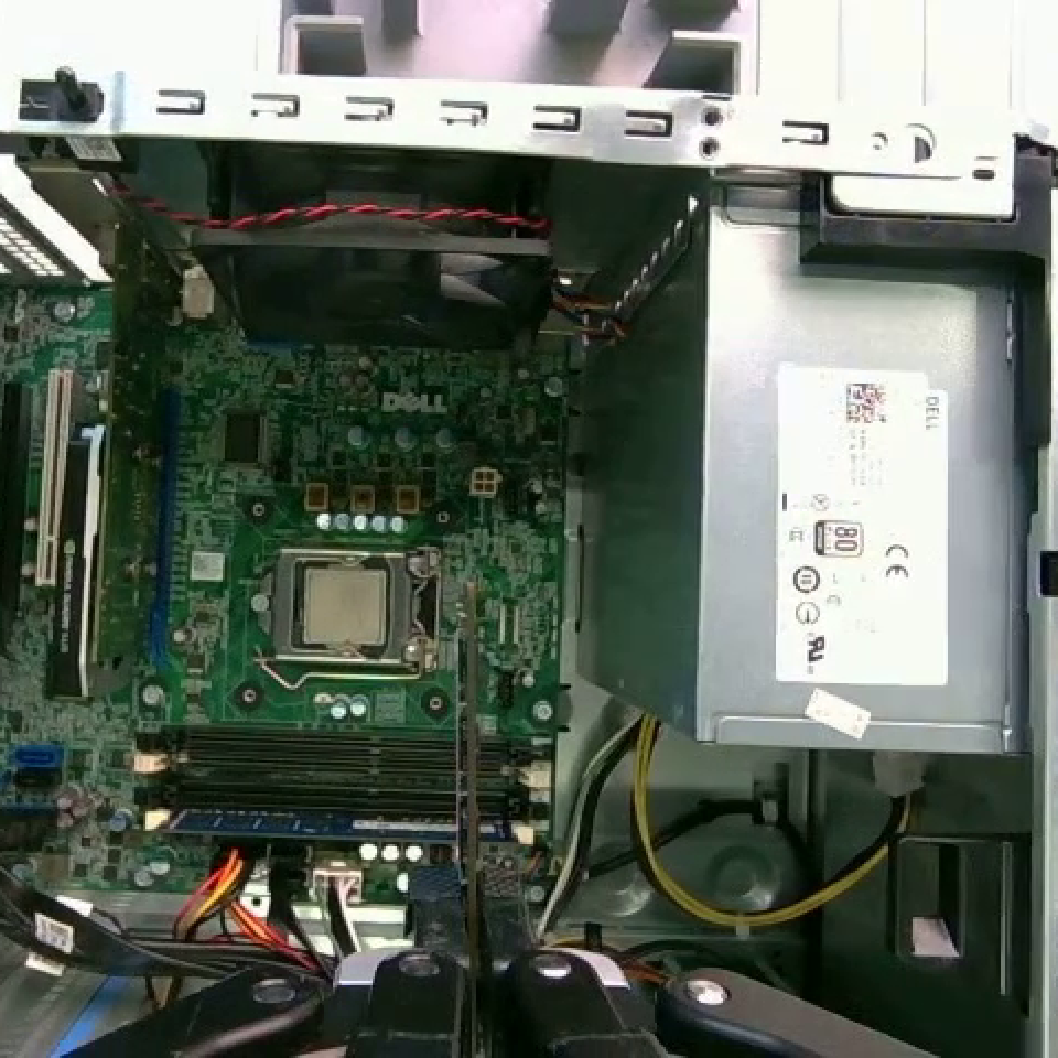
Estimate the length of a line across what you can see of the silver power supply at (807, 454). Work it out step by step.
Actual size: about 11.9 cm
Endpoints: (801, 745), (811, 264)
Size in pixels = sqrt((811 - 801)^2 + (745 - 264)^2) = 481 px
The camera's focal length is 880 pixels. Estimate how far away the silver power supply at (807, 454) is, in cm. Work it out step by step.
Depth = focal length * actual size / size in pixels = 880 * 11.9 / 481 = 21.8 cm
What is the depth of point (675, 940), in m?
0.350
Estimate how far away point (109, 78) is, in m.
0.202
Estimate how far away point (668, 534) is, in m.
0.243
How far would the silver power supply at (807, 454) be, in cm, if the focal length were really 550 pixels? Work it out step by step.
Depth = focal length * actual size / size in pixels = 550 * 11.9 / 481 = 13.6 cm
